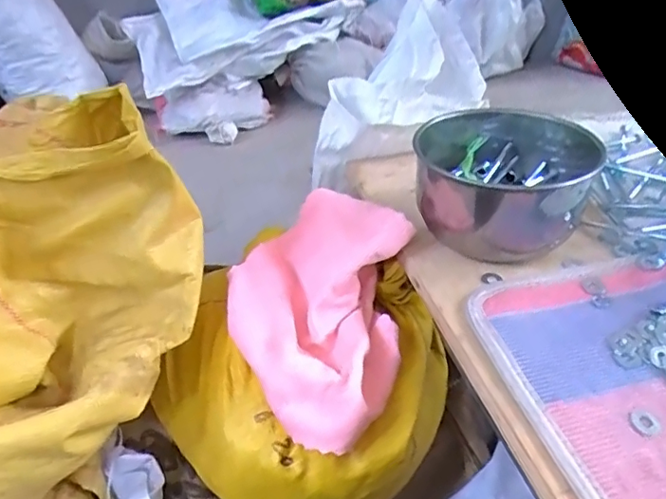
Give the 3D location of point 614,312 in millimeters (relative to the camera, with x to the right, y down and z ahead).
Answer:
(229, 51, 442)

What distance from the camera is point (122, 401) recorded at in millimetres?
418

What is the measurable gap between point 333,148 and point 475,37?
2.162m

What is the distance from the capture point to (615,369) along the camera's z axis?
15.59 inches

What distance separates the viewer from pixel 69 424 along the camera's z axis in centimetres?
38.7

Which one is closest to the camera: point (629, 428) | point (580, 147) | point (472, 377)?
point (629, 428)

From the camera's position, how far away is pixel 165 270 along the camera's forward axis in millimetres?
484

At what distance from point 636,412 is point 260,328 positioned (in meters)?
0.300

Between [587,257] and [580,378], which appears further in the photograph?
[587,257]

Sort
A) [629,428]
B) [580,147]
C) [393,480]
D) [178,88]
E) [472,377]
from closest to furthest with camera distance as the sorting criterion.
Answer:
[629,428] < [472,377] < [393,480] < [580,147] < [178,88]

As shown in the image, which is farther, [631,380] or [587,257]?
[587,257]

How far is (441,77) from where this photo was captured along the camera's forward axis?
2.347ft

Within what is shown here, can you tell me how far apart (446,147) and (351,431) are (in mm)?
323

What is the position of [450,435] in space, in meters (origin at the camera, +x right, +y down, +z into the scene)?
(0.119, 0.190, 0.553)

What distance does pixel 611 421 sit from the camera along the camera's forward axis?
1.187 ft

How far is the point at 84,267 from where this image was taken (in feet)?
1.547

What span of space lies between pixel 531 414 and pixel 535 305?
0.371 ft

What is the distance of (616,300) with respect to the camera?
1.495ft

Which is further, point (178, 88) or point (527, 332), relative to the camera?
point (178, 88)

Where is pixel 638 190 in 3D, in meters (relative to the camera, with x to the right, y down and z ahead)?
(0.342, -0.066, 0.607)

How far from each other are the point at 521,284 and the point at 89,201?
37.9cm

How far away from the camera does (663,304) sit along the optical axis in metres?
0.437

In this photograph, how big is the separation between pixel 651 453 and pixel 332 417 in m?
0.223
